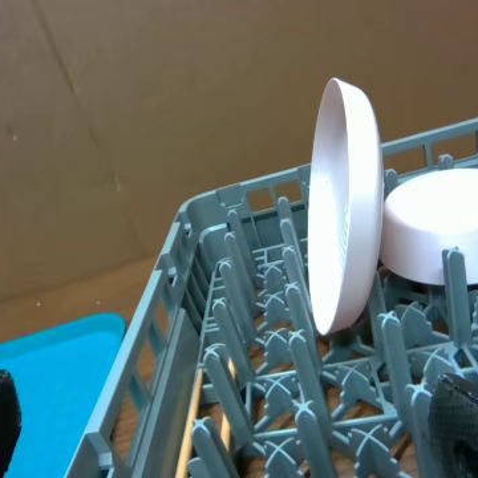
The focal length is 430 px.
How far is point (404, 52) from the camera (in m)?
0.55
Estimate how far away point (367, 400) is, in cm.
29.3
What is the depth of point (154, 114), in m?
0.57
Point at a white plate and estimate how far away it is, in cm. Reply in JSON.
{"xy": [333, 240], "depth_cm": 37.7}
